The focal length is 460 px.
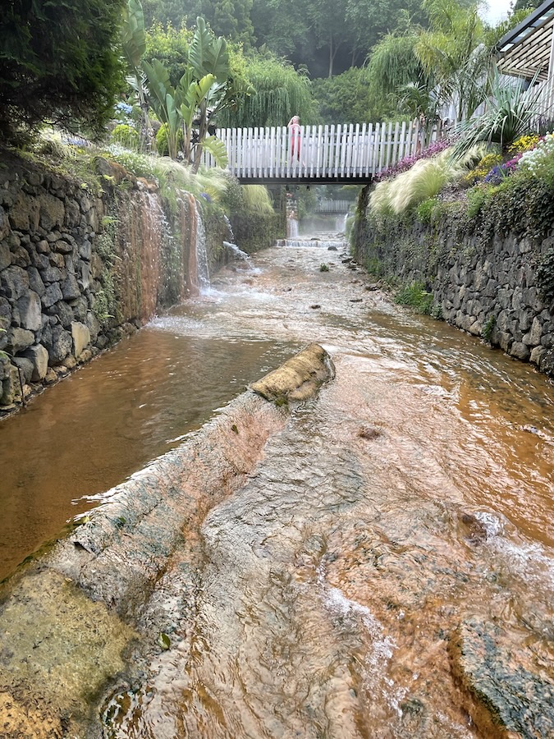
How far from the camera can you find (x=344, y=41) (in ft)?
110

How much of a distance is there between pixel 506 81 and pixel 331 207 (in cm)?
2338

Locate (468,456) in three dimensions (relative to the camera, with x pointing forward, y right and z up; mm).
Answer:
(3221, 1332, -603)

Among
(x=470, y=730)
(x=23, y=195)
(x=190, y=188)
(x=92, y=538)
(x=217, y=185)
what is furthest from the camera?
(x=217, y=185)

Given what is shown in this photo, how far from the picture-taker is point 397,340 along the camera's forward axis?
20.3ft

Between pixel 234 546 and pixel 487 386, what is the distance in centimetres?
328

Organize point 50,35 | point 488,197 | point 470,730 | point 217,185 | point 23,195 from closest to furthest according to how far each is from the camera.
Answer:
point 470,730, point 50,35, point 23,195, point 488,197, point 217,185

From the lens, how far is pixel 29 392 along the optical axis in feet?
12.0

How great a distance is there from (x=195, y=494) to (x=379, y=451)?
4.57 ft

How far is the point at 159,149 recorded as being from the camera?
12.5 m

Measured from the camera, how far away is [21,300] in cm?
362

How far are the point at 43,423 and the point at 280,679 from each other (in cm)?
244

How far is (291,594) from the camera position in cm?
200

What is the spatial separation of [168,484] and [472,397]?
299cm

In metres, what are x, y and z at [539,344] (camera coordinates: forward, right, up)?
(5.00, 2.84, 0.27)

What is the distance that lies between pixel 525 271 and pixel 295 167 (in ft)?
30.7

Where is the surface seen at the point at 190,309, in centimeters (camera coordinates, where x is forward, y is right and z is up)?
(772, -145, 101)

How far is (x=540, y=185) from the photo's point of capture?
4.96 metres

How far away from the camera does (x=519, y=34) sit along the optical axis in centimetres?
1076

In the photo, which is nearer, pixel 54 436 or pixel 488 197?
pixel 54 436

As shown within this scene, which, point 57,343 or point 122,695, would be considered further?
point 57,343

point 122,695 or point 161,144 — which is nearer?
point 122,695

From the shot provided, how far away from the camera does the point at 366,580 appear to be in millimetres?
2084
